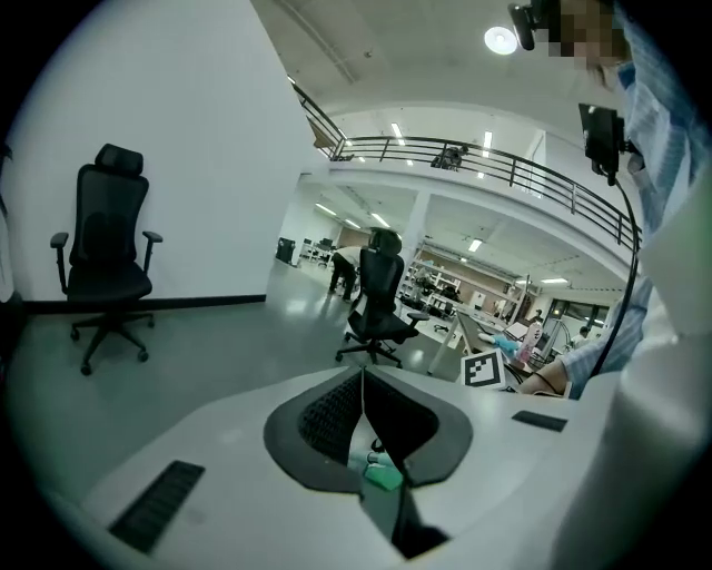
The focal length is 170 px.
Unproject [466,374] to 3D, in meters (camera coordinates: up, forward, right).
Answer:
(-0.131, 0.203, 0.157)

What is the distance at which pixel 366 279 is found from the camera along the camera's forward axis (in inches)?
50.68

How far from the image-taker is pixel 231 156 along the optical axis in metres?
0.995

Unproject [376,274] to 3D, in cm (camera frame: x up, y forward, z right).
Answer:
(7.6, 120.6, 12.7)

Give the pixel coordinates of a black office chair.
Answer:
[109,264]

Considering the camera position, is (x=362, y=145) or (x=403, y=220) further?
(x=403, y=220)

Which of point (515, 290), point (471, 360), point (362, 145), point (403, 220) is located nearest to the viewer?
point (471, 360)

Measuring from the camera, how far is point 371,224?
4797 mm

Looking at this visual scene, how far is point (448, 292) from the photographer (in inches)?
107.63

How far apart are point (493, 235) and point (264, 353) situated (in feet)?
15.896

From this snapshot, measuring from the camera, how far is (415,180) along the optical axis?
2.789 meters

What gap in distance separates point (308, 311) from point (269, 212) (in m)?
1.341

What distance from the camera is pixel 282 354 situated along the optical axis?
1.242m

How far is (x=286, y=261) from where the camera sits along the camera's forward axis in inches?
189.41

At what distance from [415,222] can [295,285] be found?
2.541 meters

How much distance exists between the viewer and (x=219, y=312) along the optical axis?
4.508 ft

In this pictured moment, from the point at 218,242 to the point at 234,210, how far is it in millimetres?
320
